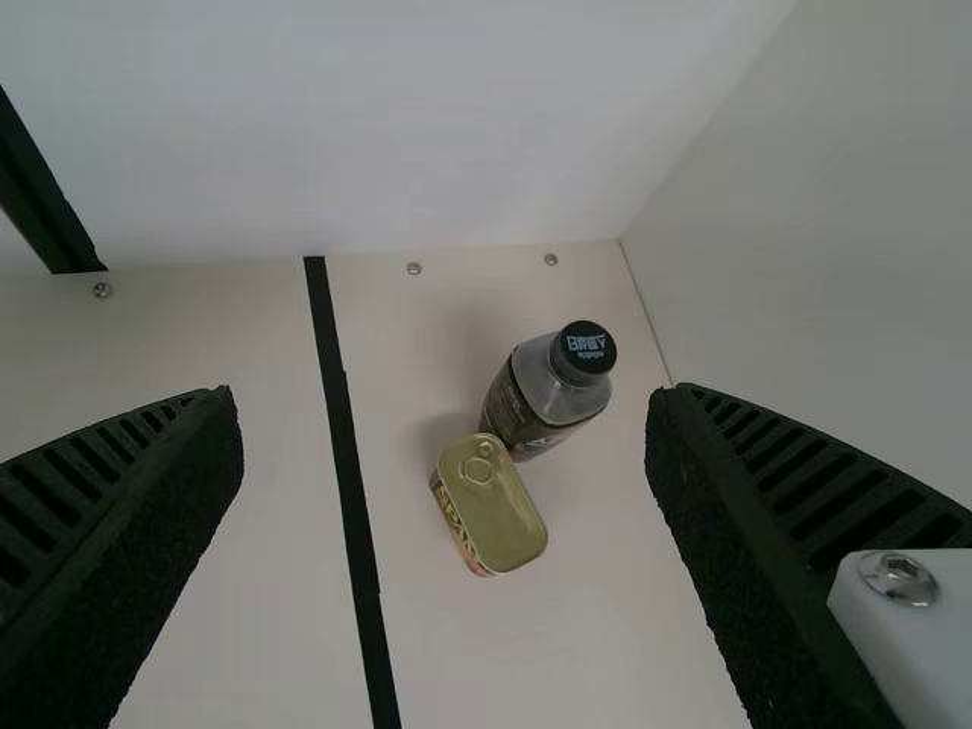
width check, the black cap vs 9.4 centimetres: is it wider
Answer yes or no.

No

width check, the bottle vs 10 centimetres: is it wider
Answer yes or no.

No

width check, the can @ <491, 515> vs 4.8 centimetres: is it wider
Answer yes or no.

Yes

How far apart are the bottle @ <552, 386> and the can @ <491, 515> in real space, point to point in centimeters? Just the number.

11.2

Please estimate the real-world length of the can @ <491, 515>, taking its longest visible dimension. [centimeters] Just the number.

10.0

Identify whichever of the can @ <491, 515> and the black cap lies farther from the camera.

can

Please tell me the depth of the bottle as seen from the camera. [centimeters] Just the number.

38.7

